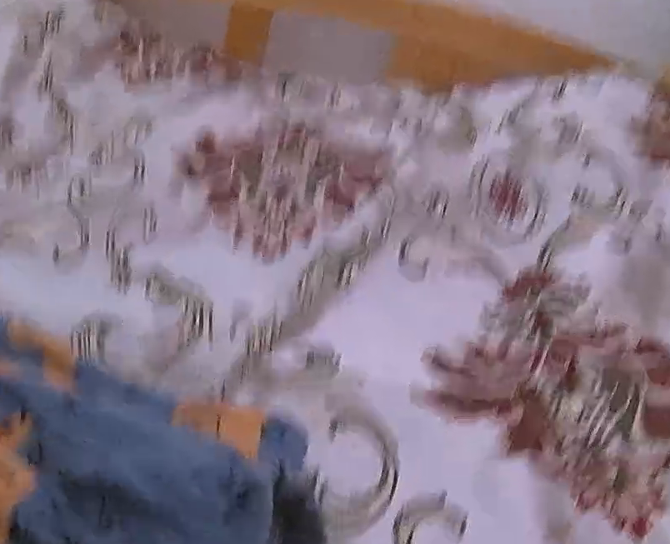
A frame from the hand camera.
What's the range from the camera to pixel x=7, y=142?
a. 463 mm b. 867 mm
a.
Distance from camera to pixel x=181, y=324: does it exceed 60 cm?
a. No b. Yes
a.
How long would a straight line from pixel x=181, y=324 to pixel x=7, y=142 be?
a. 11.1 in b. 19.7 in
a.
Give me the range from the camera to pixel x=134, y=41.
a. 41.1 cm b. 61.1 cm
b.
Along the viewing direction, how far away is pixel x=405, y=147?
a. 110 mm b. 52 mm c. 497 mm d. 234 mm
c.
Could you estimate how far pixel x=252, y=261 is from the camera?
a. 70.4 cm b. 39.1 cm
b.
